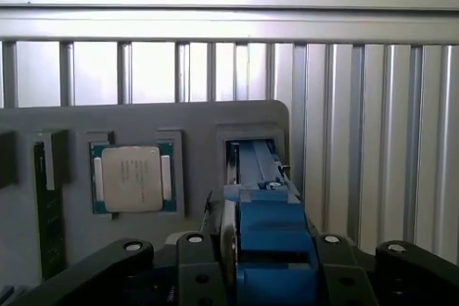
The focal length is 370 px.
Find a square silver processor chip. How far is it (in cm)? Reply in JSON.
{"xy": [131, 169], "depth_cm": 22.9}
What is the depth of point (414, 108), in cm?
25.3
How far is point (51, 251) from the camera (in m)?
0.23
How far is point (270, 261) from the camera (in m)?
0.11
